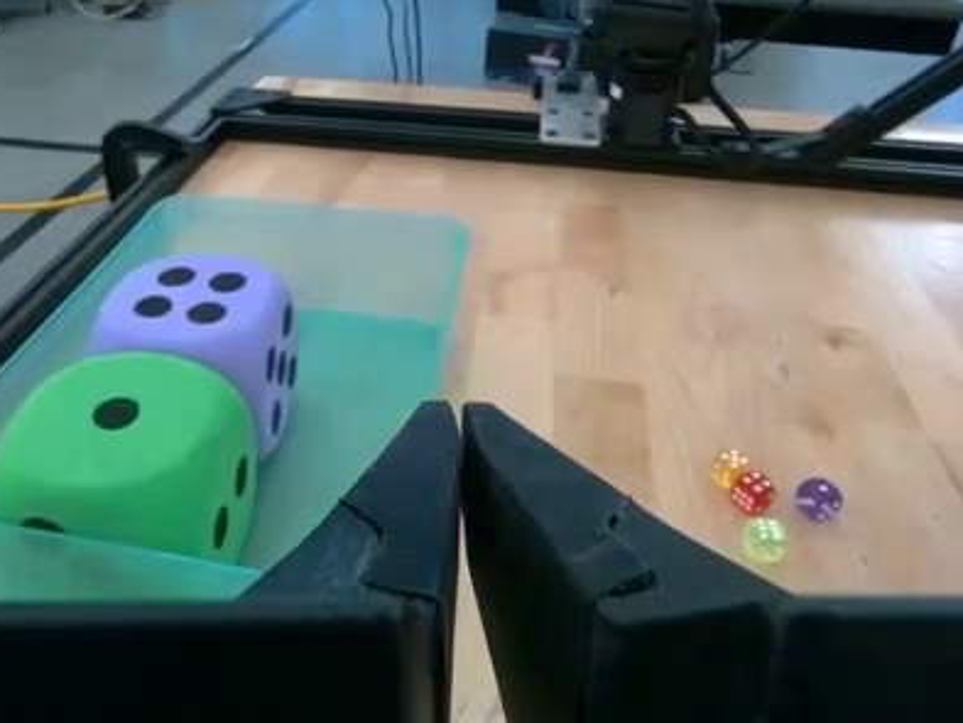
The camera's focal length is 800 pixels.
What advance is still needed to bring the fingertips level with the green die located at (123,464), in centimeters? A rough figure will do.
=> 13
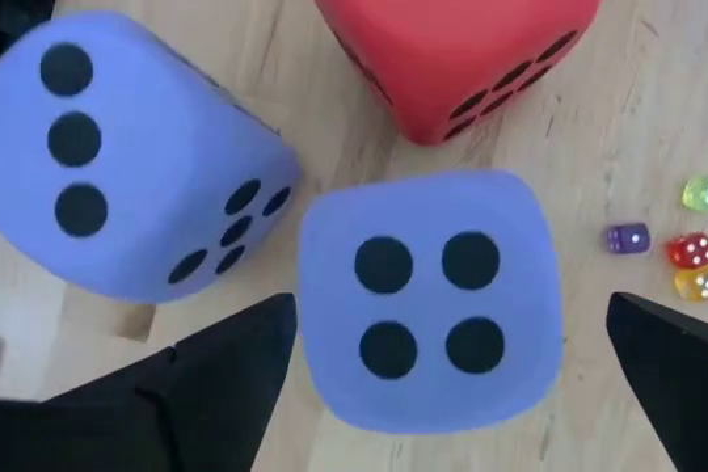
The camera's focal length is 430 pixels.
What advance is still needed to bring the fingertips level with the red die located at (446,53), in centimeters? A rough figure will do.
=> 4
